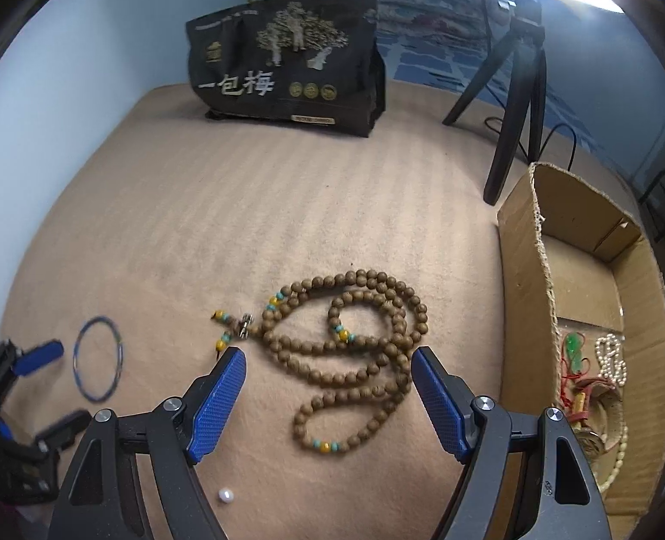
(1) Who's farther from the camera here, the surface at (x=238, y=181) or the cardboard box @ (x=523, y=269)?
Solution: surface at (x=238, y=181)
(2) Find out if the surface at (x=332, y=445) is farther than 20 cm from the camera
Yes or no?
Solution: no
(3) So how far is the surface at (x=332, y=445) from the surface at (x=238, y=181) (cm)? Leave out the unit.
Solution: 21.2
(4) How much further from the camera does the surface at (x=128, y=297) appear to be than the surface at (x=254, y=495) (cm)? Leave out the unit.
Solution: 6.1
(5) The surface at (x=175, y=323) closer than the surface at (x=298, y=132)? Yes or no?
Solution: yes
